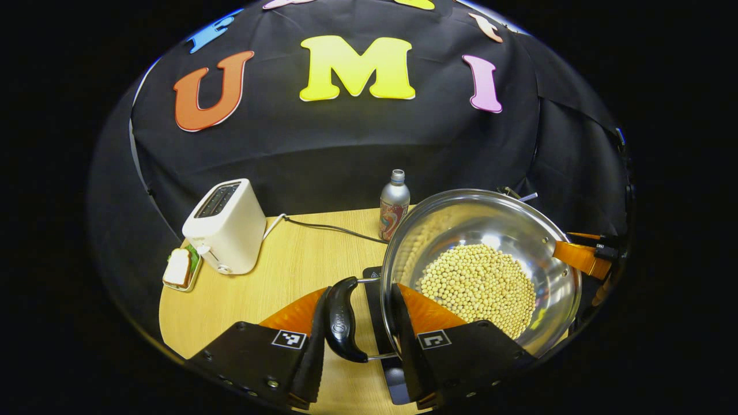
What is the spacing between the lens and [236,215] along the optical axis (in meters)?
0.298

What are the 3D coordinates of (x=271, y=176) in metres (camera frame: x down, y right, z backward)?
(-0.125, -0.304, -0.516)

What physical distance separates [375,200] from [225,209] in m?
0.492

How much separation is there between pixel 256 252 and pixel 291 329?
1.177ft

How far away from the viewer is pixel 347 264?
0.369 meters

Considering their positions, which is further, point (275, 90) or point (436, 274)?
point (275, 90)

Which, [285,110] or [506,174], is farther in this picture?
[506,174]

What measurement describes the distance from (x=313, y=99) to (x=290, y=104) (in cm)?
6.5

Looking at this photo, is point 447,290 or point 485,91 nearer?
point 447,290

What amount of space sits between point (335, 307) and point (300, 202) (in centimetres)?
54.0

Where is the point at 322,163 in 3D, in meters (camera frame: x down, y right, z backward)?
(-0.166, -0.138, -0.536)

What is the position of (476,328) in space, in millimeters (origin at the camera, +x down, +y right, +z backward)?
(67, 55, -62)

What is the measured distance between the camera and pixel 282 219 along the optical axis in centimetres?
48.3

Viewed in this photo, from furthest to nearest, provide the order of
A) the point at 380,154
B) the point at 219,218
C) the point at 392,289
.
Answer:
the point at 380,154 → the point at 219,218 → the point at 392,289

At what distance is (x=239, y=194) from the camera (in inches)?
12.80

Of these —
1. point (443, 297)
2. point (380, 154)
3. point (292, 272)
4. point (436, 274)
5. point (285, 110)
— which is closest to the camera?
point (443, 297)

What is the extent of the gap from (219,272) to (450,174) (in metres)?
0.793

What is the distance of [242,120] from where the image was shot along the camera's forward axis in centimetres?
37.9

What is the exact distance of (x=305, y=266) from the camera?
36.0 cm

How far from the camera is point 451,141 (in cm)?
55.9

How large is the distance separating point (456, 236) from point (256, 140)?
566 mm

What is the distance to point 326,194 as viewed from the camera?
1.968ft

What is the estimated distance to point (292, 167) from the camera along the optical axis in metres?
0.518
